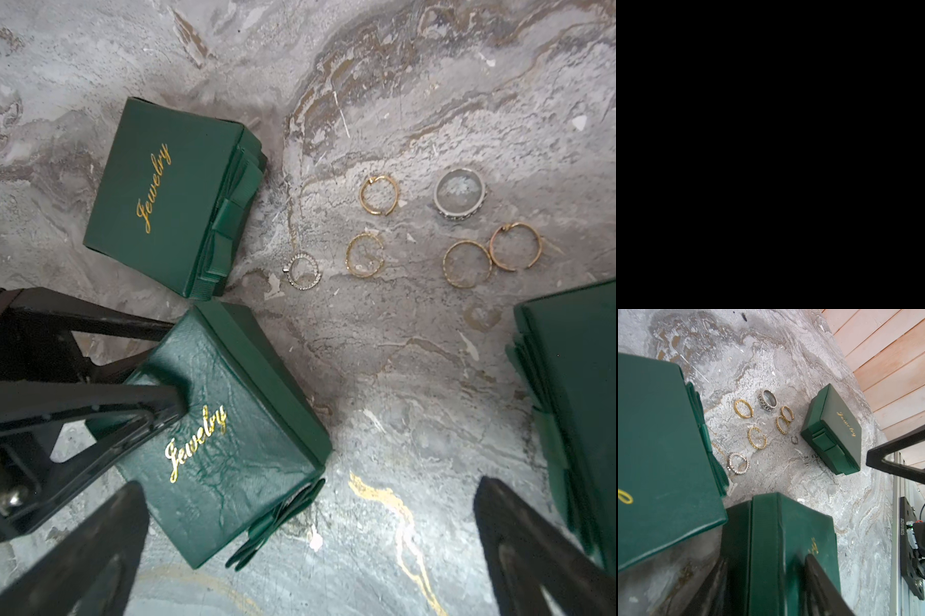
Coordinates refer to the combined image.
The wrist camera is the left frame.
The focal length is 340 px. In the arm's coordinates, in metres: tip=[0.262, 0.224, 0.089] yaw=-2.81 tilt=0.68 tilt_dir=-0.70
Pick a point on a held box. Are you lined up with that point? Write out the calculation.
Held box: pixel (226, 442)
Going straight down, the gripper lands at: (381, 434)
Gap right in the image ≈ -0.057 m
Gap up in the image ≈ 0.002 m
Image right, in the arm's axes = (cos(yaw), sin(yaw)) = (cos(-2.81), sin(-2.81)) = (-0.946, -0.326)
Image up, in the arm's axes = (-sin(yaw), cos(yaw)) = (0.326, -0.946)
Move = gap right × image right + gap up × image up = -0.057 × (-0.946, -0.326) + 0.002 × (0.326, -0.946) = (0.055, 0.017) m
Goal = tip + move = (0.262, 0.224) + (0.055, 0.017) = (0.317, 0.241) m
Length of the move = √(0.055² + 0.017²) = 0.058 m
Lined up (within 0.02 m)? 0.058 ≥ 0.02, so no
